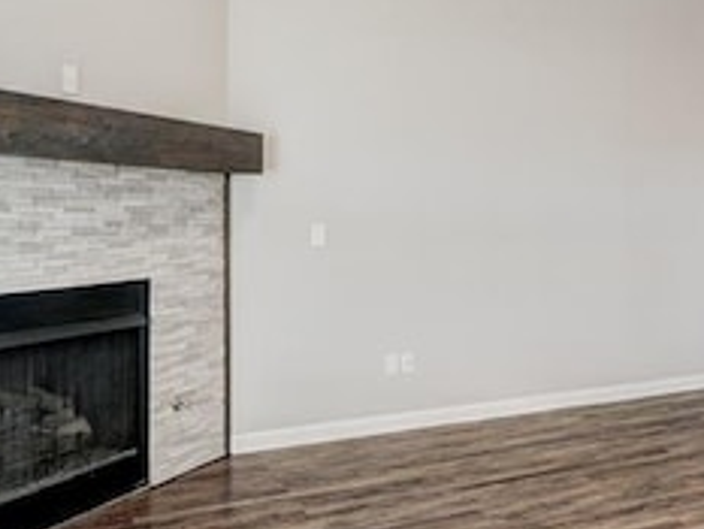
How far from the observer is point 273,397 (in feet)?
15.6

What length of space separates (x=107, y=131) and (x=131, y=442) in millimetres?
1439

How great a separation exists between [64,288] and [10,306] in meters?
0.24

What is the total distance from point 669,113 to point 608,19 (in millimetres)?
784

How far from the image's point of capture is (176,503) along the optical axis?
4.01m

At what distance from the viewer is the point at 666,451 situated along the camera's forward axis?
165 inches

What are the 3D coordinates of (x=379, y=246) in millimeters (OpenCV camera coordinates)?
(194, -108, 4878)

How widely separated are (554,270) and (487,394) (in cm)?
89

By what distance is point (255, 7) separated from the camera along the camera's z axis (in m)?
4.61

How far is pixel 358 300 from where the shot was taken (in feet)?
15.9

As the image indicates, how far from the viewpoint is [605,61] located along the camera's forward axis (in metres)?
5.28

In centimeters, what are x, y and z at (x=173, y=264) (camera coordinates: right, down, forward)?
(-78, -1, 434)

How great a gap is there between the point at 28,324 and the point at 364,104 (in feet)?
6.69

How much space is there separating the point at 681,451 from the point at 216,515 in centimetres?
228

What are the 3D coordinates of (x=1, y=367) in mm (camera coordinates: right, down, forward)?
(-1277, 386, 3718)

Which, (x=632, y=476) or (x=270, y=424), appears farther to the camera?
(x=270, y=424)

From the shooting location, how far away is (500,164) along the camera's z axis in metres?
5.08

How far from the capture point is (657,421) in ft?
15.7

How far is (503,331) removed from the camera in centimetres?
514
